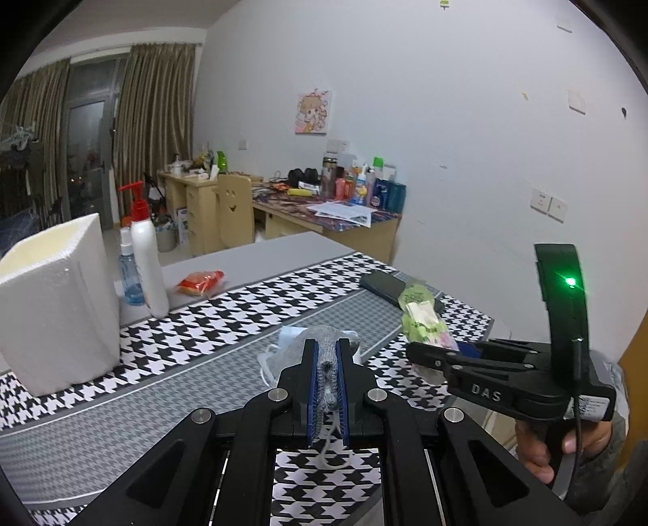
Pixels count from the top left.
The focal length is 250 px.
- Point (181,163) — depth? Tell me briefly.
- Roughly 226.6 cm.
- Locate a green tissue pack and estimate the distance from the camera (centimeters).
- (419,320), 21.6 cm
